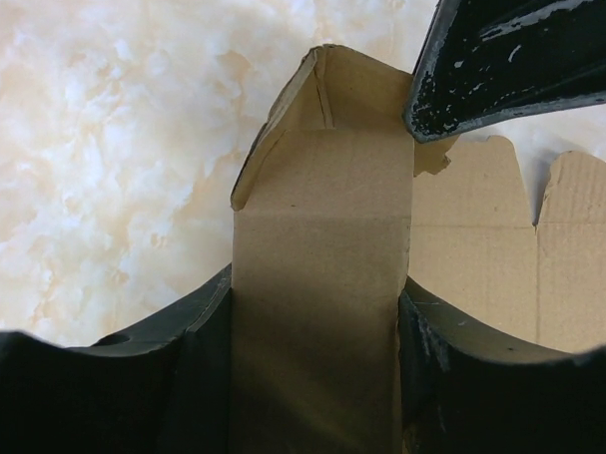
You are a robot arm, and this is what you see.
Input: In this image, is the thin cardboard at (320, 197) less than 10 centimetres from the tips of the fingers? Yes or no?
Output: Yes.
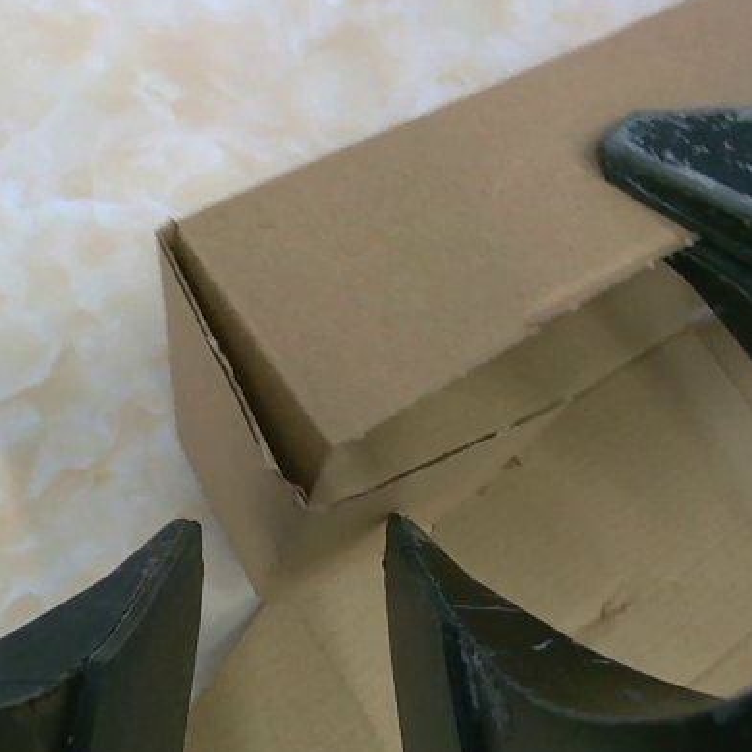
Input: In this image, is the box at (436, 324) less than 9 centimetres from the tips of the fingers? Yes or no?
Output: Yes.
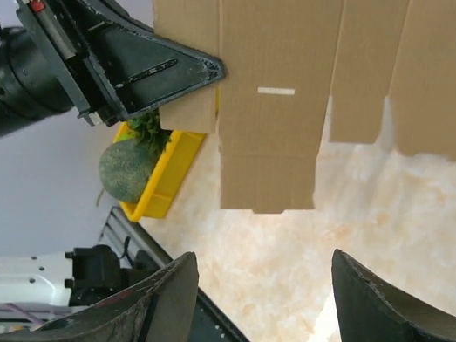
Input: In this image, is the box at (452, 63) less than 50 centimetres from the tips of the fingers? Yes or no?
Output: Yes.
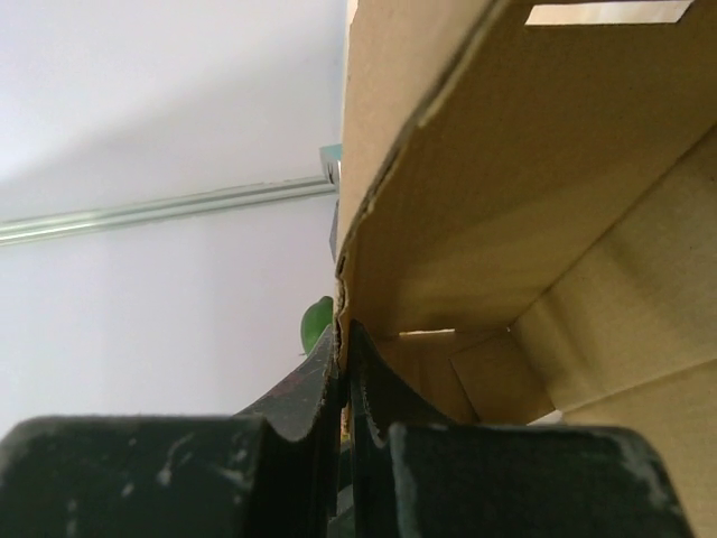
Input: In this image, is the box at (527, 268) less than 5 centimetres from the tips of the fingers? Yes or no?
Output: No.
